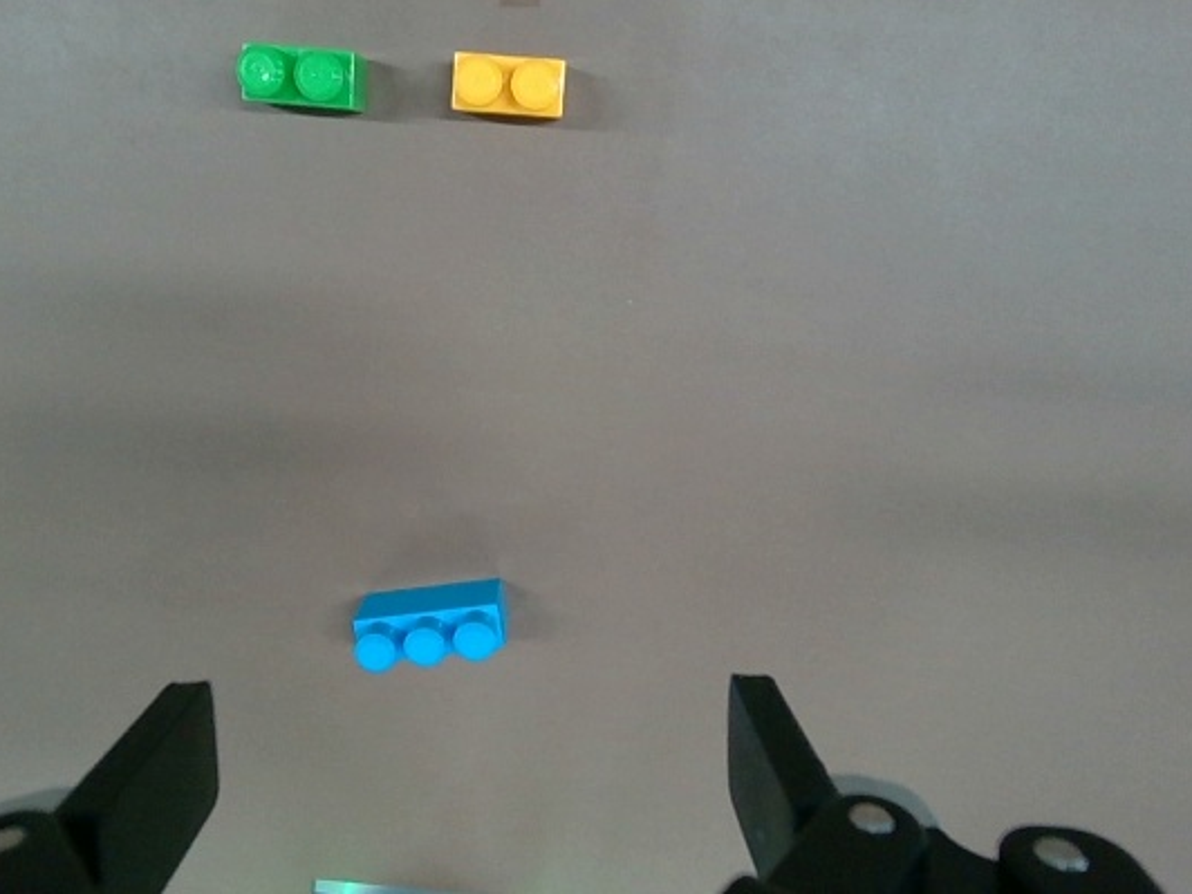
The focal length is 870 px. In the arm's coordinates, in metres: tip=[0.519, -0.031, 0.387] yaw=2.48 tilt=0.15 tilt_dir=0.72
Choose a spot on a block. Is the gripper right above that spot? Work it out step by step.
Block: pixel (438, 624)
Spot straight below the gripper: (532, 316)
Offset right in the image ≈ -0.063 m
Offset up in the image ≈ -0.188 m
Image right, in the arm's axes = (cos(yaw), sin(yaw)) = (cos(2.48), sin(2.48)) = (-0.789, 0.614)
Image up, in the arm's axes = (-sin(yaw), cos(yaw)) = (-0.614, -0.789)
Move = offset right × image right + offset up × image up = -0.063 × (-0.789, 0.614) + (-0.188) × (-0.614, -0.789) = (0.165, 0.110) m
Goal = tip + move = (0.519, -0.031) + (0.165, 0.110) = (0.684, 0.079) m
Length of the move = √(0.165² + 0.110²) = 0.198 m
Lined up (within 0.02 m)? 0.198 ≥ 0.02, so no
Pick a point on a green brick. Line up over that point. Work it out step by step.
Green brick: pixel (278, 75)
Spot straight below the gripper: (532, 316)
Offset right in the image ≈ -0.132 m
Offset up in the image ≈ 0.145 m
Image right, in the arm's axes = (cos(yaw), sin(yaw)) = (cos(2.48), sin(2.48)) = (-0.789, 0.614)
Image up, in the arm's axes = (-sin(yaw), cos(yaw)) = (-0.614, -0.789)
Move = offset right × image right + offset up × image up = -0.132 × (-0.789, 0.614) + 0.145 × (-0.614, -0.789) = (0.015, -0.195) m
Goal = tip + move = (0.519, -0.031) + (0.015, -0.195) = (0.534, -0.226) m
Length of the move = √(0.015² + (-0.195)²) = 0.196 m
Lined up to begin with (within 0.02 m)? 0.196 ≥ 0.02, so no
